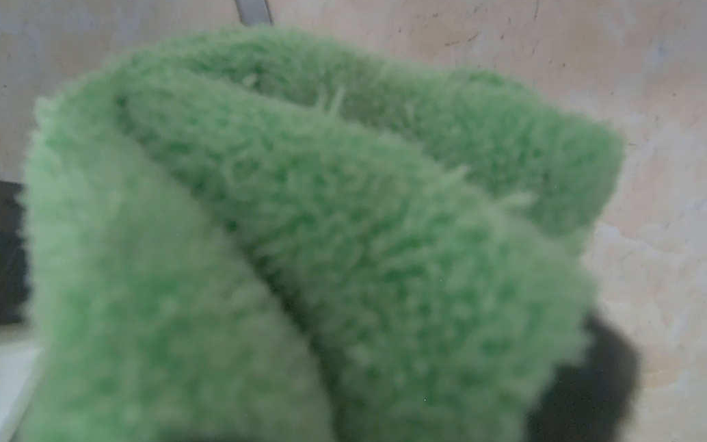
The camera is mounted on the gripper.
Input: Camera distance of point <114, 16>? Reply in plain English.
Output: The camera is separated from point <114, 16> by 0.235 m.
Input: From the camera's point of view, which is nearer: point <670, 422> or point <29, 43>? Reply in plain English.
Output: Depth-wise, of point <670, 422> and point <29, 43>, the nearer is point <670, 422>.
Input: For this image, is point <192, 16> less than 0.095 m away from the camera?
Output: no
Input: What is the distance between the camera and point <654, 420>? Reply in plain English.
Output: The range from the camera to point <654, 420> is 0.211 m.
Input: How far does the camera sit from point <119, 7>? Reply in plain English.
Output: The camera depth at point <119, 7> is 0.234 m.
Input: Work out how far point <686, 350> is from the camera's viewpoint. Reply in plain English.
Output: Relative to the camera, point <686, 350> sits at a depth of 0.202 m.
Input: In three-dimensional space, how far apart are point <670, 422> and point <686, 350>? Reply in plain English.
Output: The direct distance between point <670, 422> and point <686, 350> works out to 0.032 m.
